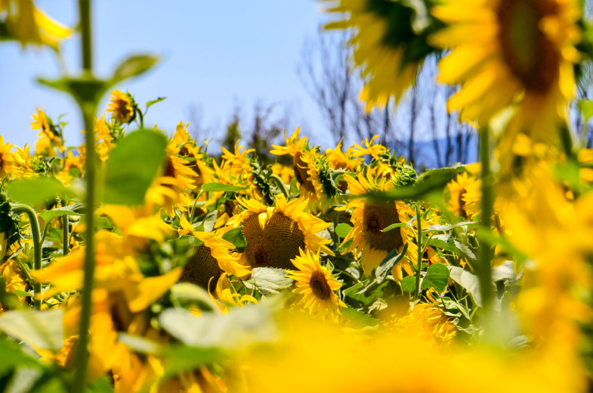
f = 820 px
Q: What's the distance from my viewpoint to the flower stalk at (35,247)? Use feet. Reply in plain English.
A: 5.9 ft or so.
